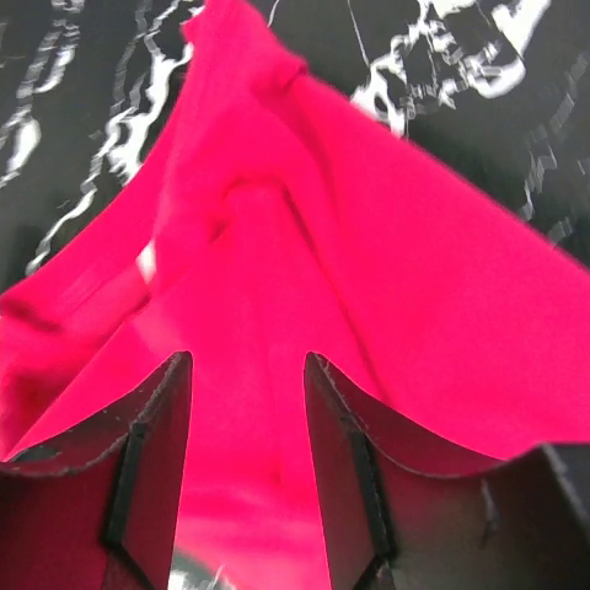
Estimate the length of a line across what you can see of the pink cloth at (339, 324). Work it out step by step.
Real size ≈ 20.7 cm
Edge pixels: (178, 530), (457, 175)
Size in pixels = √((457 − 178)² + (530 − 175)²) = 452 px
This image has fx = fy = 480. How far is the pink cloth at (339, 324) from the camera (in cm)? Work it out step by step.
Distance from the camera = focal length × real size / size in pixels = 480 × 20.7 / 452 = 22.0 cm
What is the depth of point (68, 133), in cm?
24.0
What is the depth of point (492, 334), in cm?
20.9
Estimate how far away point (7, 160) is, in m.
0.248
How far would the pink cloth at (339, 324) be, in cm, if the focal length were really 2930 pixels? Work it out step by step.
Distance from the camera = focal length × real size / size in pixels = 2930 × 20.7 / 452 = 134.2 cm
